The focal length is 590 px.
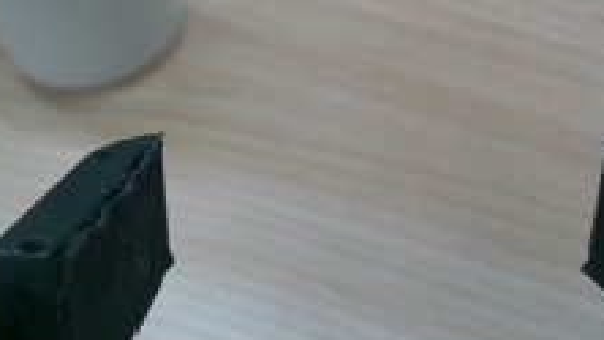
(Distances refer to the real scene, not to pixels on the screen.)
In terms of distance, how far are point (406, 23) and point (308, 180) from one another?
8.6cm

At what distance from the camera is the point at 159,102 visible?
0.738 feet

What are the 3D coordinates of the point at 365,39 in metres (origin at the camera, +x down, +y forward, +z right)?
(-0.053, 0.235, 0.026)

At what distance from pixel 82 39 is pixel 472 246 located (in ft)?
0.49

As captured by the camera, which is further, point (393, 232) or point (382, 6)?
point (382, 6)

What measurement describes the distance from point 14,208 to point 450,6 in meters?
0.18

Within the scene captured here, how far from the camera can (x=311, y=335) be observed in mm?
170

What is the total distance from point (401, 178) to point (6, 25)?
0.15m

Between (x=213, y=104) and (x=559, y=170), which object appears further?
(x=213, y=104)

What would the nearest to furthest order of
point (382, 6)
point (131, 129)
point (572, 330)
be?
point (572, 330)
point (131, 129)
point (382, 6)

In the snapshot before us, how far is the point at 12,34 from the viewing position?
20.9cm

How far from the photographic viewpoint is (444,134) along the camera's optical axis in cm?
20.5

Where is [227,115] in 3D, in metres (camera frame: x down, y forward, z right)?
(-0.020, 0.218, -0.027)

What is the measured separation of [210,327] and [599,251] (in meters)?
0.11

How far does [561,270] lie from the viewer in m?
0.17

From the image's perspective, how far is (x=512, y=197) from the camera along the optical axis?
0.19 meters

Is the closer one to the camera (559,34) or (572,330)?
(572,330)

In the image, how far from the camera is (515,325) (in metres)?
0.17

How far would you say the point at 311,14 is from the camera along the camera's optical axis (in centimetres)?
24.6

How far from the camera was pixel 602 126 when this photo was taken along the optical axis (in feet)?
0.66

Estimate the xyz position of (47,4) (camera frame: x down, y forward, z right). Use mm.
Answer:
(-54, 193, -83)

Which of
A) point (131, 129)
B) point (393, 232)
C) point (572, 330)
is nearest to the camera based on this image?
point (572, 330)

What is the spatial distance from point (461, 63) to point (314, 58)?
2.25 inches
